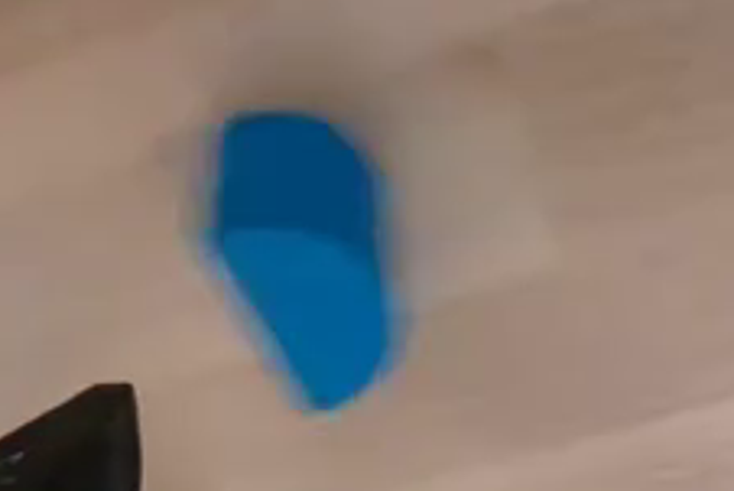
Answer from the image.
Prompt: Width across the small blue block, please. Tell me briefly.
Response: Roughly 2.5 cm.

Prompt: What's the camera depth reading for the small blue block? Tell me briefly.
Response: The camera is 15.4 cm from the small blue block.

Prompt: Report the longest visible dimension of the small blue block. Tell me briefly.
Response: It measures roughly 4.8 cm.

